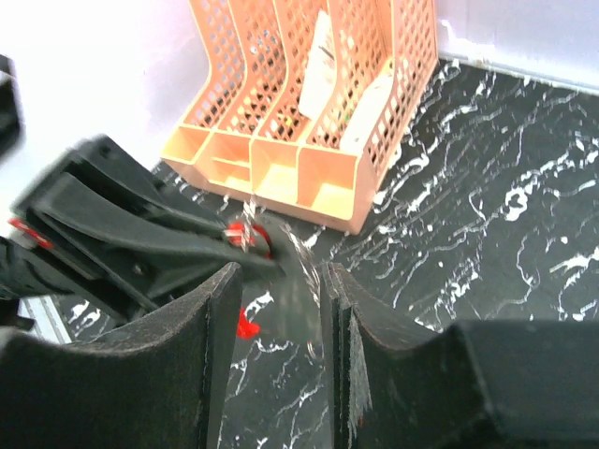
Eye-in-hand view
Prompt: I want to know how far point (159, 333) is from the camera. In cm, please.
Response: about 7.5 centimeters

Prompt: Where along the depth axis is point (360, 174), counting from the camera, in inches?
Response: about 17.1 inches

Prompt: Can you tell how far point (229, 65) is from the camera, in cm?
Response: about 64.1 centimeters

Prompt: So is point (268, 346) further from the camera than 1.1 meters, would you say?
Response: no

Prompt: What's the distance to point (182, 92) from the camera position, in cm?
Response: about 70.8 centimeters

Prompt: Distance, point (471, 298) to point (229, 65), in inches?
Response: about 21.0 inches

